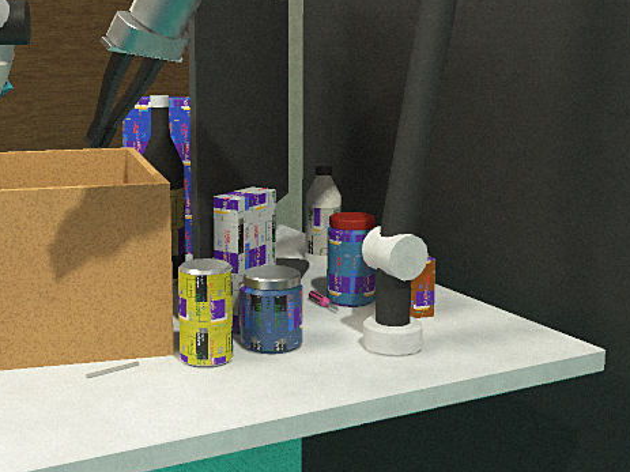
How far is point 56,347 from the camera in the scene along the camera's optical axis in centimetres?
107.6

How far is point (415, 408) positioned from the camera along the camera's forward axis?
104.4cm

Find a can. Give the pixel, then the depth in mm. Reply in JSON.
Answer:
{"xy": [206, 312], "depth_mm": 1066}

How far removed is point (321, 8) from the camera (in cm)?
178.5

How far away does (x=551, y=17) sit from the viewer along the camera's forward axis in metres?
1.26

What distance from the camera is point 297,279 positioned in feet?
3.73

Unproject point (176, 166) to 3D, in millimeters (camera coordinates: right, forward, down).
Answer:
(-227, 1444, -113)

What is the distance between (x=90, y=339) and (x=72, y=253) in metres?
0.11

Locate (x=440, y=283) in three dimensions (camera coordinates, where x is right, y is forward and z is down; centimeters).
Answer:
(21.1, 155.0, 8.0)

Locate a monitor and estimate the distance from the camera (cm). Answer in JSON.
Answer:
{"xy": [237, 104], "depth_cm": 133.6}

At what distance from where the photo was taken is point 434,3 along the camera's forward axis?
1.08 meters

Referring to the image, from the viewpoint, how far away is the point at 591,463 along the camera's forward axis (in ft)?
4.26

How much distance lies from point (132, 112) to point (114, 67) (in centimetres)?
77.2

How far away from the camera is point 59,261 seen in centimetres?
105.5

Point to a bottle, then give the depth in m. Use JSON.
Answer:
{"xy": [319, 214], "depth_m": 1.570}
